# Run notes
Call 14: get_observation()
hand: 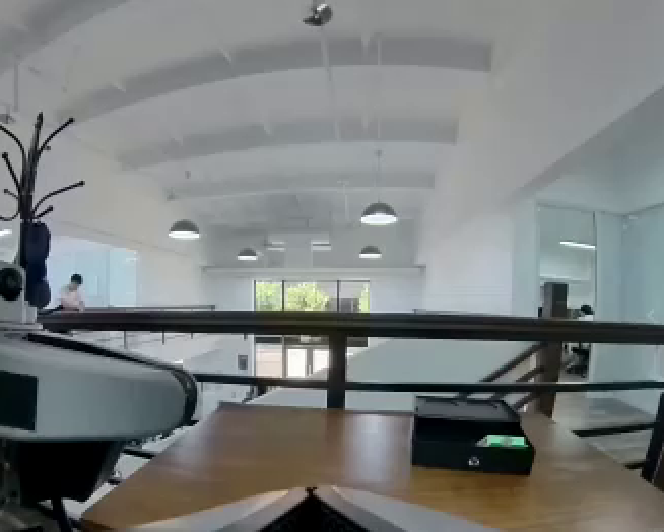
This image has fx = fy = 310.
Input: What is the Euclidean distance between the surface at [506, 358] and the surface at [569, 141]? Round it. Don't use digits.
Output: one hundred seventy-one centimetres
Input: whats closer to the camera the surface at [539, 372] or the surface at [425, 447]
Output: the surface at [425, 447]
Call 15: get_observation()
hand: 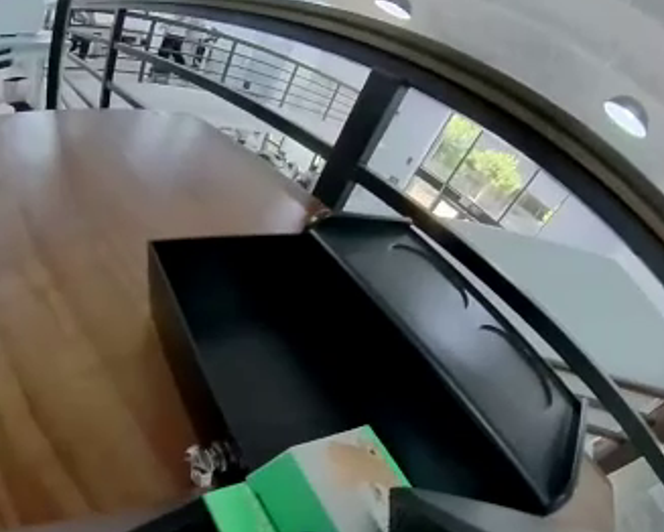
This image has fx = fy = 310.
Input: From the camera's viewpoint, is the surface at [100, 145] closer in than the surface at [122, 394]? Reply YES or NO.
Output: NO
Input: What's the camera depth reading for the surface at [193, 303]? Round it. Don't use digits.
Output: nineteen centimetres
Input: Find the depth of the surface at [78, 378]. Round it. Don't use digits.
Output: thirteen centimetres
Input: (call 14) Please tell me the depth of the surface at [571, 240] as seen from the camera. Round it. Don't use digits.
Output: three hundred fifty-two centimetres
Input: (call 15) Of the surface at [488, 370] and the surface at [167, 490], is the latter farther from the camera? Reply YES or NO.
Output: NO
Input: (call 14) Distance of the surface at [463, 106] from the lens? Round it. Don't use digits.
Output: three hundred seventy-five centimetres
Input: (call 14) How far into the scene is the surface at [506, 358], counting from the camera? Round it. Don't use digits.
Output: two hundred twenty-eight centimetres
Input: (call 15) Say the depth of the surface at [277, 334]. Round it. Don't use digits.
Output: twenty-two centimetres
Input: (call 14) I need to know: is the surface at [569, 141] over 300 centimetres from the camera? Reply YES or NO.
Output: NO
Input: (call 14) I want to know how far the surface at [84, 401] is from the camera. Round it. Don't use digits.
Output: eight centimetres
